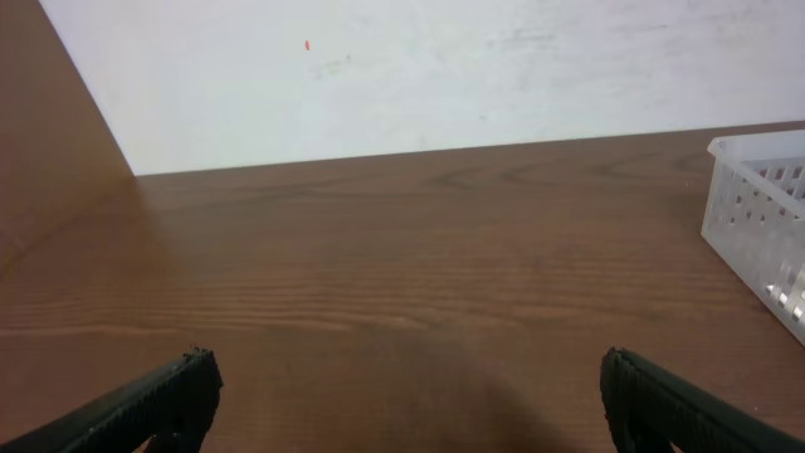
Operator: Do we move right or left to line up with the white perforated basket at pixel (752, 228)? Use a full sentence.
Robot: In this image, the white perforated basket at pixel (752, 228) sits on the gripper's right.
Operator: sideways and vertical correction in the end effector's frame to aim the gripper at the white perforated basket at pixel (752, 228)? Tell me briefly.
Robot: You'd move 25.5 cm to the right and 5.9 cm down.
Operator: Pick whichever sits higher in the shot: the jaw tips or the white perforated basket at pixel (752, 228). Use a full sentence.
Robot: The white perforated basket at pixel (752, 228) is higher in the shot.
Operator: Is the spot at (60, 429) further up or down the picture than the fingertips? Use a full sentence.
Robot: In the picture, the spot at (60, 429) appears further down.
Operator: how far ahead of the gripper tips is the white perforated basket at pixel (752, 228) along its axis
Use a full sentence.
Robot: Along where the gripper points, the separation between its tips and the white perforated basket at pixel (752, 228) is 19.5 cm.
